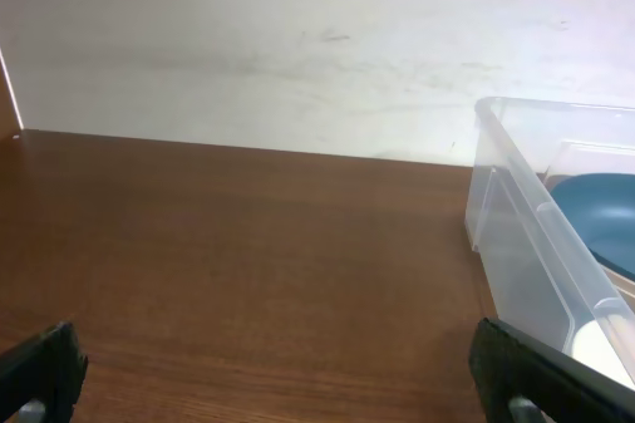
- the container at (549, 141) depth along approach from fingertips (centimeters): 34
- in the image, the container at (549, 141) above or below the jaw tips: above
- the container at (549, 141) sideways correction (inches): 11 right
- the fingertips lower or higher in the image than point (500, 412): higher
